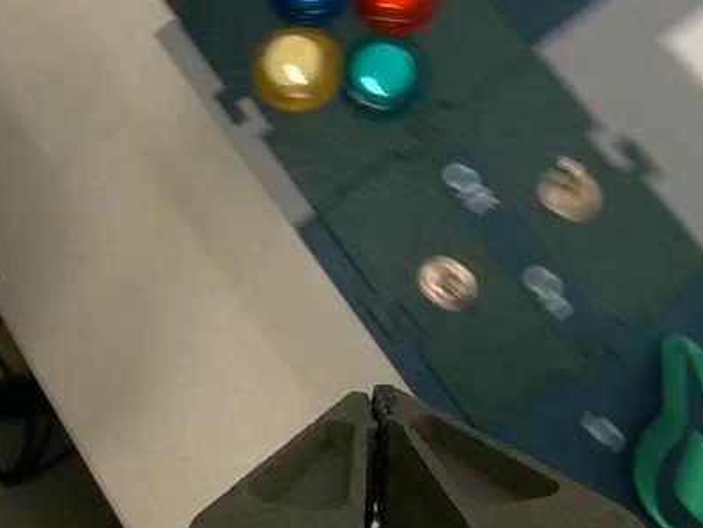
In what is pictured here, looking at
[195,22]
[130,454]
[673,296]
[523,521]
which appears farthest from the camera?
[130,454]

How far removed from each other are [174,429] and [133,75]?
18.6cm

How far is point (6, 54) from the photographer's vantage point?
407 millimetres

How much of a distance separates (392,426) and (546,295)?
16.3 cm

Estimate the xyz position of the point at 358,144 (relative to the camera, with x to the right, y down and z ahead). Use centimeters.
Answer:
(0.2, -4.5, 28.4)

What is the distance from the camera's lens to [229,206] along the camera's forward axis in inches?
14.84

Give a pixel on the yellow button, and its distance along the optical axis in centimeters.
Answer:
(300, 69), 28.3 centimeters

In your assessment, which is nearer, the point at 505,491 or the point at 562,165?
the point at 505,491

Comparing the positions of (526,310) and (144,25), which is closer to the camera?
(526,310)

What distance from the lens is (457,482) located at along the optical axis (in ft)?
0.308

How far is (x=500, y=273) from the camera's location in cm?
27.1

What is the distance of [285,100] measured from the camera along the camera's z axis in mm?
286

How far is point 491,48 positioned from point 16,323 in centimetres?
27.4

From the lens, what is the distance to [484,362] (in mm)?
267

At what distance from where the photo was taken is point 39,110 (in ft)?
1.312

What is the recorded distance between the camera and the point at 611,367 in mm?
261

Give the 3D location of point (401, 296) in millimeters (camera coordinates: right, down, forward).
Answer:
(18, 12, 274)

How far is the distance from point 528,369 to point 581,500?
18.1cm
